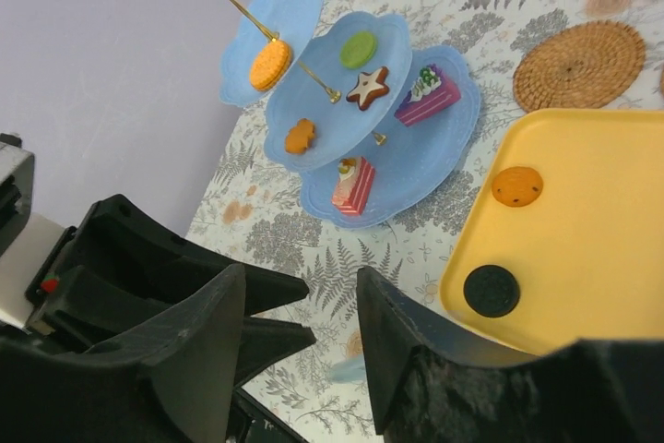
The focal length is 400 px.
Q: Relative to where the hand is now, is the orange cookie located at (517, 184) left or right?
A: right
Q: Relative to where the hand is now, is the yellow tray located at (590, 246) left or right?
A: right
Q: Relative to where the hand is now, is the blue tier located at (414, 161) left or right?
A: right
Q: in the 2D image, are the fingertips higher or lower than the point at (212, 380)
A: higher
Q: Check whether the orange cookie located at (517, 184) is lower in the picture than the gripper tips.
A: no
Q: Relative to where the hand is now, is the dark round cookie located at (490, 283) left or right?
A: right
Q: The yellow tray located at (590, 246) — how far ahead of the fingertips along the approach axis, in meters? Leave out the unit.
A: 0.110
